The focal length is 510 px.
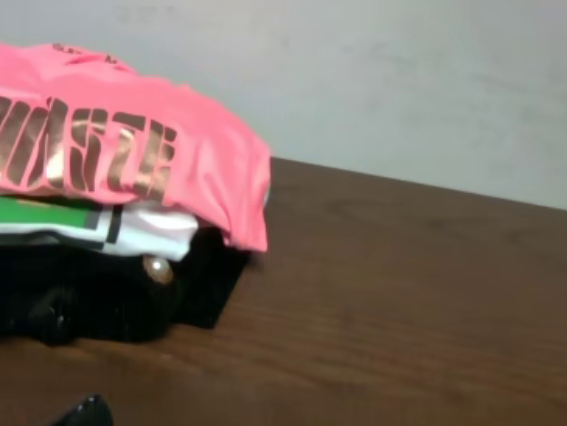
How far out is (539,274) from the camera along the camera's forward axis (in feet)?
1.587

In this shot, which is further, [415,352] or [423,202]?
[423,202]

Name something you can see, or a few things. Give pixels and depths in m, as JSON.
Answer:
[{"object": "pink shirt", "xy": [59, 120], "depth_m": 0.320}, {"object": "pale wall", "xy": [494, 64], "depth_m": 0.555}]

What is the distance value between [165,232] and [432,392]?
0.205m

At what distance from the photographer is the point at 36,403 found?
0.286 meters

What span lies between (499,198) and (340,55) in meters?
0.274

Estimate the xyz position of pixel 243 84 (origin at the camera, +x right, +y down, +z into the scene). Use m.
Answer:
(-0.043, -0.144, 0.586)

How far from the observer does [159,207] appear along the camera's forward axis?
33.7cm

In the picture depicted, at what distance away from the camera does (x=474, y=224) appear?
557mm

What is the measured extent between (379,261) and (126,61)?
0.354 metres

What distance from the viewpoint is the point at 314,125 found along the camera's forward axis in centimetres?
60.3

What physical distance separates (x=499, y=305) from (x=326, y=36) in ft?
1.097

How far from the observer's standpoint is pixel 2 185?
0.298 meters

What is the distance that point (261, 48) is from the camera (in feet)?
1.859

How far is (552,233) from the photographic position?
22.44 inches

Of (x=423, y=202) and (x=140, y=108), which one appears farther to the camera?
(x=423, y=202)

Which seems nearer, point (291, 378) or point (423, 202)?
point (291, 378)

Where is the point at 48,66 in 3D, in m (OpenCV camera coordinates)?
(-0.178, -0.112, 0.415)
